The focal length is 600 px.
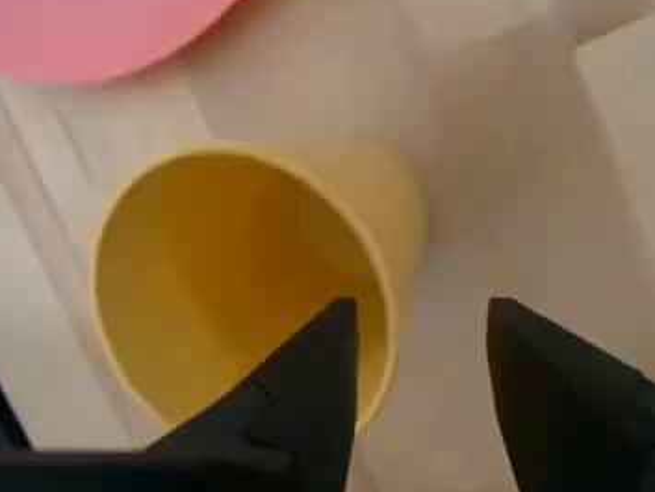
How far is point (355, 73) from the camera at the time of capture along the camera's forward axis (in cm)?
21.0

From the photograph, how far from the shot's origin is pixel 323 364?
0.077m

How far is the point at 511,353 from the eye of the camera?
0.297 feet

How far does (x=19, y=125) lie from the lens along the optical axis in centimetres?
26.8

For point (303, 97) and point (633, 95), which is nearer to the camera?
point (633, 95)

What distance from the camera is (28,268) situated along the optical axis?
0.937 ft

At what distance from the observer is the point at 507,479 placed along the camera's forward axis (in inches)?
8.88

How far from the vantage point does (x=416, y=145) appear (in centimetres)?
20.8

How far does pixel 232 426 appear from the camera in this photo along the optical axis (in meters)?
0.062

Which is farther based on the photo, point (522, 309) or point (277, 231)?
point (277, 231)

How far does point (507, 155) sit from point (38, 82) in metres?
0.196

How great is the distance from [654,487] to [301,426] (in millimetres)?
35

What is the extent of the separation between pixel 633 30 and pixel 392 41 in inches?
3.01

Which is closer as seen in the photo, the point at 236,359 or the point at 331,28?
the point at 236,359

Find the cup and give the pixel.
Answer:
[242,284]

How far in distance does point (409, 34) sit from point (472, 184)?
0.055 metres

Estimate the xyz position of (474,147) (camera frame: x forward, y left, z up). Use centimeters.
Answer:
(20.1, -5.0, 3.3)

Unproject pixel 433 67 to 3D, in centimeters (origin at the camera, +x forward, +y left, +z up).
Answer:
(19.9, -3.6, 6.0)
